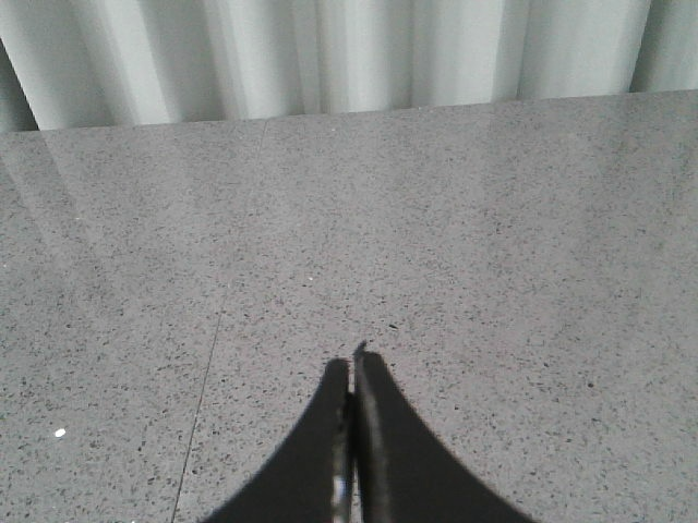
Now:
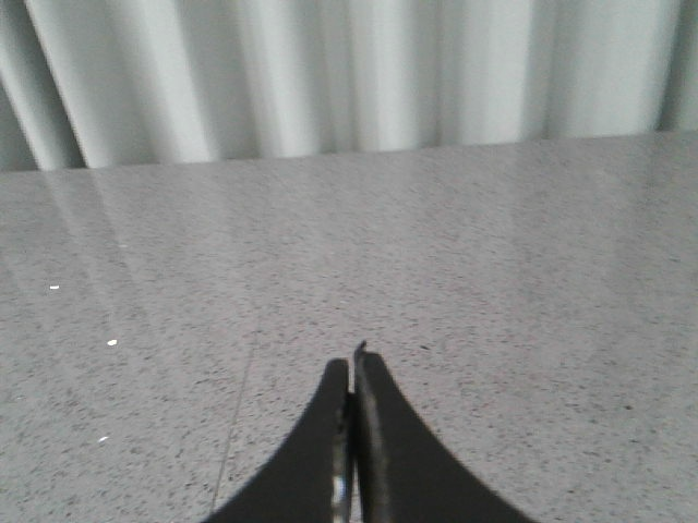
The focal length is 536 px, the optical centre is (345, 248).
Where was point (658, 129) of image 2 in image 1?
[631, 89]
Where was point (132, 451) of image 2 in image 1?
[92, 445]
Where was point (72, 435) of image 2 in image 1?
[29, 427]
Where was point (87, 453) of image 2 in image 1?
[45, 449]
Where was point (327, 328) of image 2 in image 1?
[294, 307]
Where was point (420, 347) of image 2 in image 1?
[388, 325]
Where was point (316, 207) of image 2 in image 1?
[282, 175]
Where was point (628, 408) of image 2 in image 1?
[590, 385]
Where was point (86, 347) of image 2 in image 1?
[41, 331]
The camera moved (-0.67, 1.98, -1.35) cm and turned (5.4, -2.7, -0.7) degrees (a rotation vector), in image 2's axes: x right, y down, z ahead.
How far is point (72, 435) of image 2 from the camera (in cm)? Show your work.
Match in image 1: (29, 427)
Lens distortion: small
Corrected for the turn = (29, 427) rotated by (-5.4, 2.7, 0.7) degrees = (49, 476)
Disparity in y = 476 - 435 = 41 px
Pixels from centre = 476 - 248 = 228 px
Depth = (focal length × move down - pixels from centre × move ahead) / disparity = (536 × 1.98 - 228 × (-1.35)) / 41 = (1061.28 - (-307.8)) / 41 = 1369.08 / 41 = 33.4 cm
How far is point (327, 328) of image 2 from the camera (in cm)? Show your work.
Match in image 1: (294, 307)
Lens distortion: small
Corrected for the turn = (294, 307) rotated by (-5.4, 2.7, 0.7) degrees = (318, 358)
Disparity in y = 358 - 328 = 30 px
Pixels from centre = 358 - 248 = 110 px
Depth = (focal length × move down - pixels from centre × move ahead) / disparity = (536 × 1.98 - 110 × (-1.35)) / 30 = (1061.28 - (-148.5)) / 30 = 1209.78 / 30 = 40.3 cm
